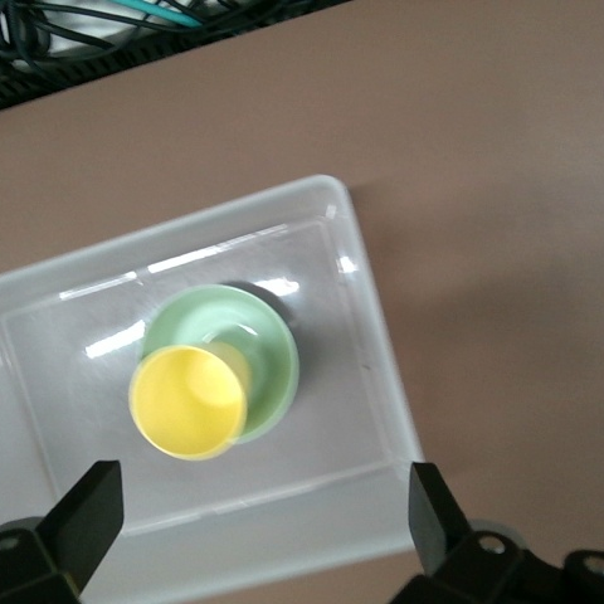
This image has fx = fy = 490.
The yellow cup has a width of 7.8 centimetres.
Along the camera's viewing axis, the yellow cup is 38.6 centimetres out.
